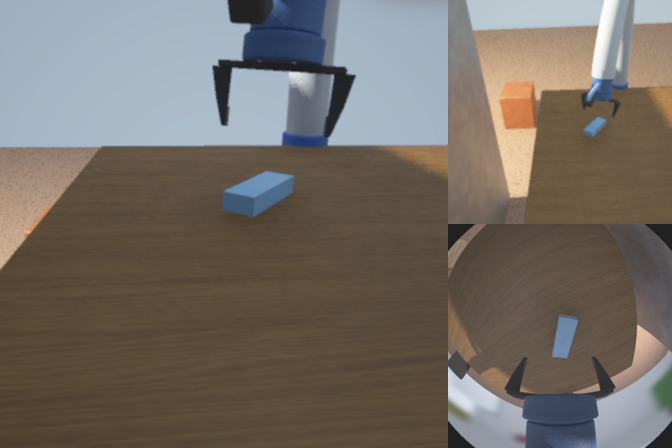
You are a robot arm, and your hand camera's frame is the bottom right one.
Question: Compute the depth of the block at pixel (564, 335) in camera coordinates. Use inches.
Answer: 7.2 in.

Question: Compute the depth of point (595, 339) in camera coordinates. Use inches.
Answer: 8.6 in.

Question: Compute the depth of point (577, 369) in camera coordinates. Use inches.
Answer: 11.0 in.

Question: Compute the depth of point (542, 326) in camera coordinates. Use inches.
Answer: 7.6 in.

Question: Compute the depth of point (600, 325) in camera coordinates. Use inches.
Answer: 7.8 in.

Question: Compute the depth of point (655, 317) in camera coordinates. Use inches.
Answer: 10.6 in.

